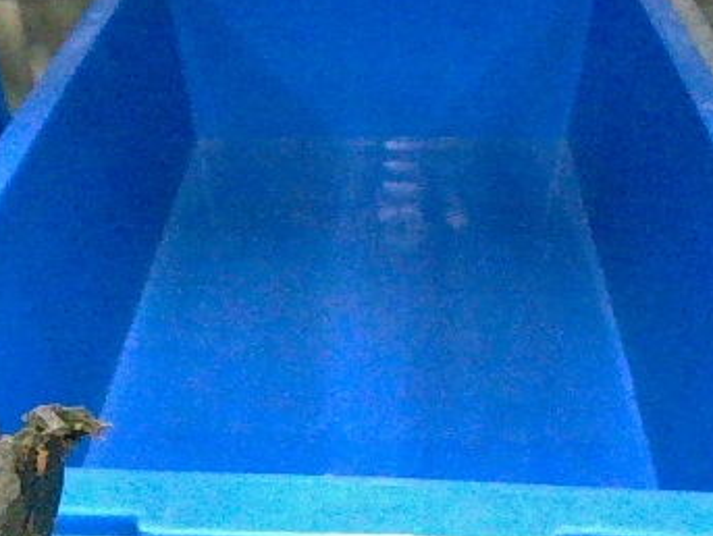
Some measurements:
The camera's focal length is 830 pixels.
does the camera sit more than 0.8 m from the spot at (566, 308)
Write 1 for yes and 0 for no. 0
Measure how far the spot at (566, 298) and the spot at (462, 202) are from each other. They're about 0.128 m apart.
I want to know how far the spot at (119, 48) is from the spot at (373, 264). The distance is about 0.227 m.
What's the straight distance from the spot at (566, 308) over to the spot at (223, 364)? approx 0.231 m
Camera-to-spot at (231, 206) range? Depth: 0.653 m.
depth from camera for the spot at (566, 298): Looks like 0.568 m.
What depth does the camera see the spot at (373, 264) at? I'd estimate 0.598 m.
